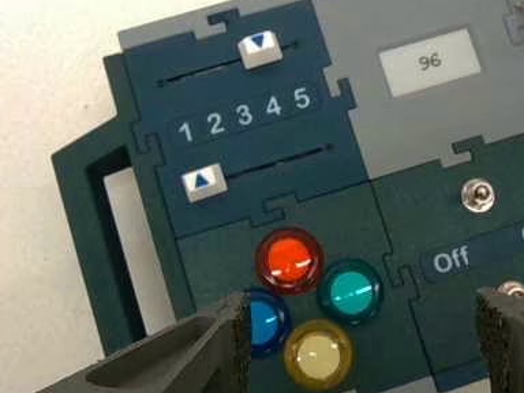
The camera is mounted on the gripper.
width across the red button located at <289, 255> (centimeters) ... 3.1
the red button located at <289, 255> depth estimate (centimeters) ... 28.2
